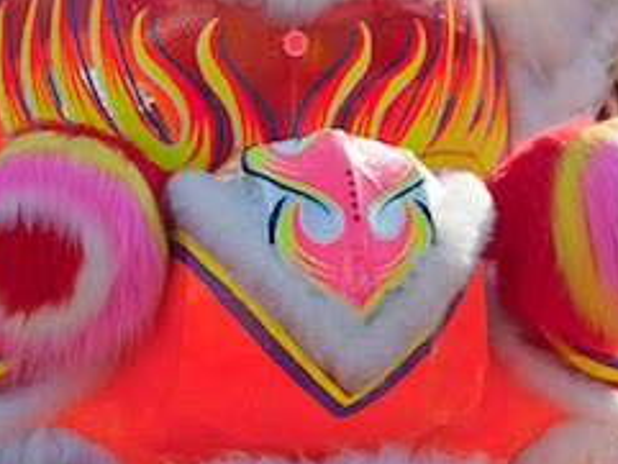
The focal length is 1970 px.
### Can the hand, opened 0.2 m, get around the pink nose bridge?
Yes.

